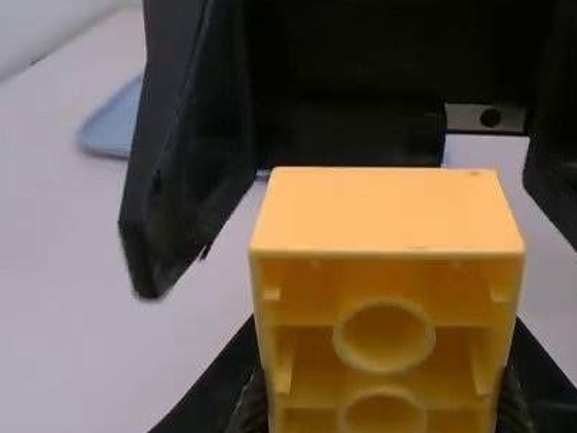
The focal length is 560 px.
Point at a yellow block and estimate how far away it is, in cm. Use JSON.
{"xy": [385, 217], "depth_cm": 6.8}
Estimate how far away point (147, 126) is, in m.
0.081
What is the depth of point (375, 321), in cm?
7.0
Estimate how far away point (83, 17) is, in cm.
81.4
